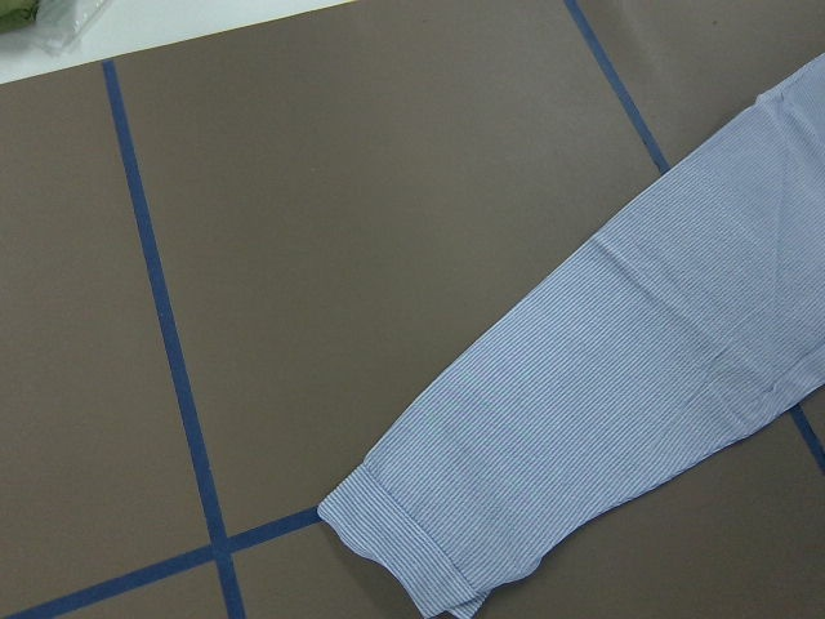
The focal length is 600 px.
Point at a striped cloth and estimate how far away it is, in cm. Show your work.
Location: (674, 334)
Edges: (558, 268), (709, 454)
Apparent size = sqrt((709 - 558)^2 + (454 - 268)^2) = 240 px
Physical size: about 16.4 cm
Distance = focal length * physical size / apparent size = 600 * 16.4 / 240 = 41.0 cm
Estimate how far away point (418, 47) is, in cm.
51.0
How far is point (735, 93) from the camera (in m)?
0.512
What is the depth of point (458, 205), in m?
0.461
